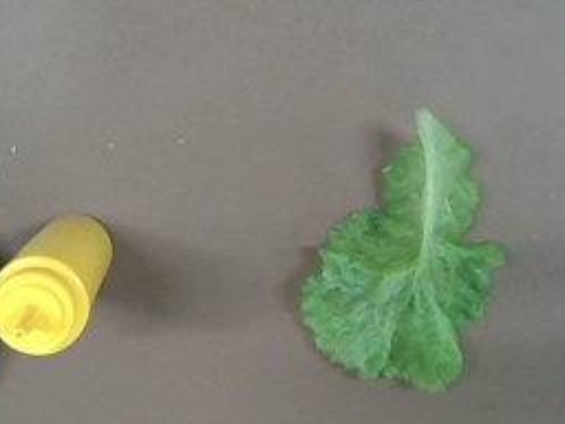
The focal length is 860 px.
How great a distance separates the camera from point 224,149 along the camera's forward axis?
1.730 feet

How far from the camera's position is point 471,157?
1.781 ft

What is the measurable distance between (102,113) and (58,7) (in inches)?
2.72

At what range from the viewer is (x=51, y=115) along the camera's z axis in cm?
51.3

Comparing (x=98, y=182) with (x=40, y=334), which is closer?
(x=40, y=334)

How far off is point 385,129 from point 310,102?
49mm

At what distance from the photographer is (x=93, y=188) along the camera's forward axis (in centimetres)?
52.3

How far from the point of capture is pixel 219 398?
0.550 meters

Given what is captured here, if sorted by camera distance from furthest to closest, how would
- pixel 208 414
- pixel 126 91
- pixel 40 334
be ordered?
pixel 208 414, pixel 126 91, pixel 40 334

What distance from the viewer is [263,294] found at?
0.543m

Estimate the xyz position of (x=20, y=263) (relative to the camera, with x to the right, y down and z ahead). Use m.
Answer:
(-0.123, 0.024, 0.391)

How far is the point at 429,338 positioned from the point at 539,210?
0.106 meters

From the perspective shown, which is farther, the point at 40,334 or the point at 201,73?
the point at 201,73

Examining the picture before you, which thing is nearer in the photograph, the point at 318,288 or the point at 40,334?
the point at 40,334

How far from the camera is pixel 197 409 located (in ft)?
1.804

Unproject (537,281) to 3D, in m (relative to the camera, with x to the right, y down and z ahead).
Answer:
(0.160, 0.044, 0.559)

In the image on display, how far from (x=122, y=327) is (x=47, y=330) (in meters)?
0.159

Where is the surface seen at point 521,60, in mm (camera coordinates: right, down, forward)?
(145, -93, 537)

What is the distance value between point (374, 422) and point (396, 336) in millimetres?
63

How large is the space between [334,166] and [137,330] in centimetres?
16.1

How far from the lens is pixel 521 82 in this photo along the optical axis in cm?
54.0

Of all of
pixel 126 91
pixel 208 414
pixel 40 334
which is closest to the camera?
pixel 40 334

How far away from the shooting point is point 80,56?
510 millimetres
